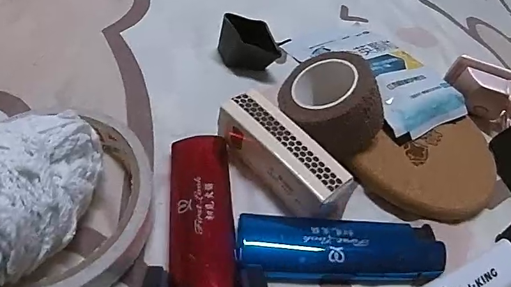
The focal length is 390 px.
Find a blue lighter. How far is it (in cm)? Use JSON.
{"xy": [336, 250], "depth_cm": 12.5}
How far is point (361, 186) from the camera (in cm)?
15.5
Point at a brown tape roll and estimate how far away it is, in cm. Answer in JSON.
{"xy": [336, 100], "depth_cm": 14.4}
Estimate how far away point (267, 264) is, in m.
0.12
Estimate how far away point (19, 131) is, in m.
0.11
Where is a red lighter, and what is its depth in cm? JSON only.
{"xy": [203, 230], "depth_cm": 12.8}
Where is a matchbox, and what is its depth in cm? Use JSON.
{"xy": [285, 147], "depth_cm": 14.0}
